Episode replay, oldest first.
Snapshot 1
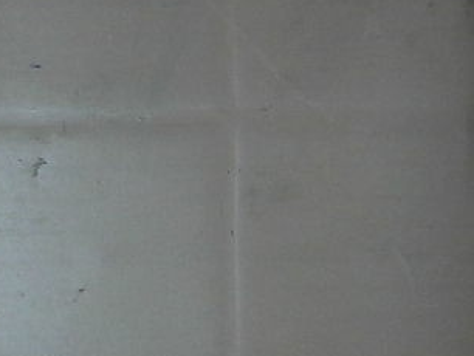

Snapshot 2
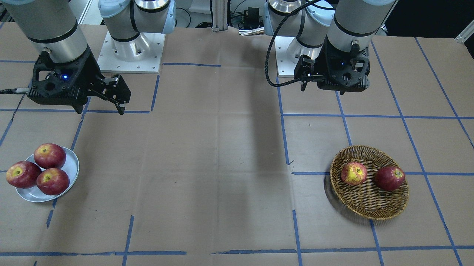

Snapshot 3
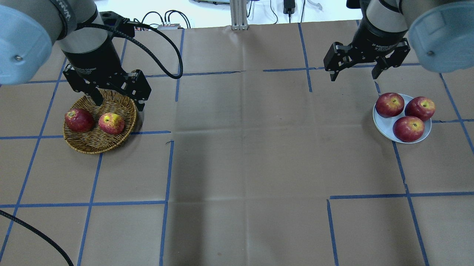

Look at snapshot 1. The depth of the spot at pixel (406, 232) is 0.45 meters.
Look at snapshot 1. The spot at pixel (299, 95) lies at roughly 0.43 meters from the camera.
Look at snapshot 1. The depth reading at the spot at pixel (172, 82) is 0.43 meters.
